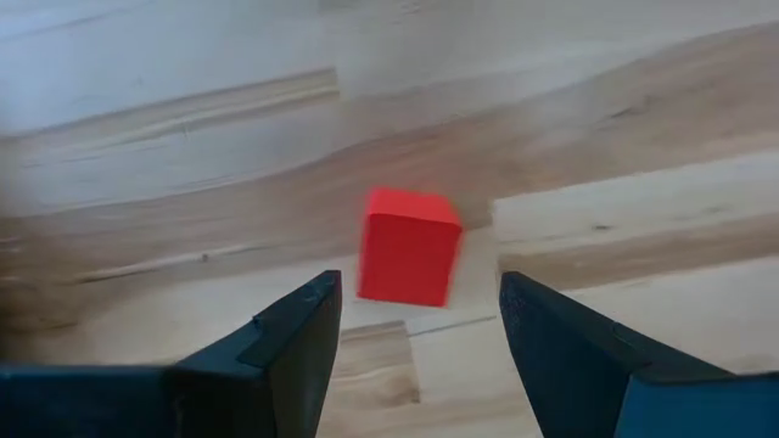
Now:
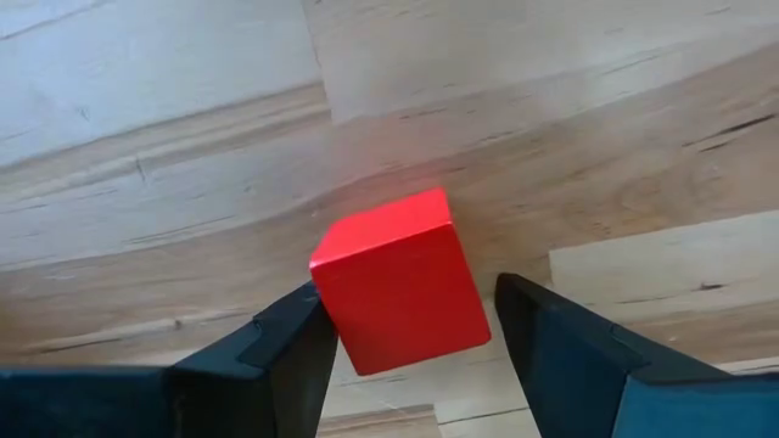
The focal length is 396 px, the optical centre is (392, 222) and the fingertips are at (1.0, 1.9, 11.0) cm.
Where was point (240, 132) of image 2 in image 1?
[267, 103]
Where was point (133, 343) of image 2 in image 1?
[166, 274]
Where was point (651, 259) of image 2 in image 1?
[564, 207]
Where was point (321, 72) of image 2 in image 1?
[335, 61]
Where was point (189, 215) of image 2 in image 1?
[221, 168]
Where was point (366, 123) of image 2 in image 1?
[366, 101]
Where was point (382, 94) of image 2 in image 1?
[379, 80]
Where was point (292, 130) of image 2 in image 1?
[309, 104]
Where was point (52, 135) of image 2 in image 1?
[110, 100]
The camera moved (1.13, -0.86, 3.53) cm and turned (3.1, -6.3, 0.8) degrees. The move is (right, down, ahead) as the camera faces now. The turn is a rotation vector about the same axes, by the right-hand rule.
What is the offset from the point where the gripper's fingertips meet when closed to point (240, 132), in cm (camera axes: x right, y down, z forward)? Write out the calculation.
Same point in image 1: (267, 103)
Lens distortion: small
Corrected for the turn = (267, 103) rotated by (-3.1, 6.3, -0.8) degrees = (313, 130)
Shift in x = 313 - 240 = 73 px
Pixels from centre = 313 - 392 = -79 px
Depth = (focal length * move right - pixels from centre * move ahead) / shift = (396 * 1.13 - (-79) * 3.53) / 73 = (447.48 - (-278.87)) / 73 = 726.35 / 73 = 10.0 cm
Right of the camera = (x - centre x) * depth / focal length = (240 - 392) * 10.0 / 396 = -3.8 cm
Down from the camera = (y - centre y) * depth / focal length = (132 - 222) * 10.0 / 396 = -2.3 cm
From the fingertips = (right, down, depth) - fingertips = (-3.8, -2.3, 10.0) - (1.0, 1.9, 11.0) = (-4.8, -4.2, -1.0) cm
Between the fingers? no
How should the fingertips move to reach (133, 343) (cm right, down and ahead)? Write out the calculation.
Same point in image 1: (166, 274)
Lens distortion: small
Corrected for the turn = (166, 274) rotated by (-3.1, 6.3, -0.8) degrees = (220, 295)
Shift in x = 220 - 133 = 87 px
Pixels from centre = 220 - 392 = -172 px
Depth = (focal length * move right - pixels from centre * move ahead) / shift = (396 * 1.13 - (-172) * 3.53) / 87 = (447.48 - (-607.16)) / 87 = 1054.64 / 87 = 12.1 cm
Right of the camera = (x - centre x) * depth / focal length = (133 - 392) * 12.1 / 396 = -7.9 cm
Down from the camera = (y - centre y) * depth / focal length = (343 - 222) * 12.1 / 396 = 3.7 cm
From the fingertips = (right, down, depth) - fingertips = (-7.9, 3.7, 12.1) - (1.0, 1.9, 11.0) = (-8.9, 1.8, 1.1) cm
Between the fingers? no
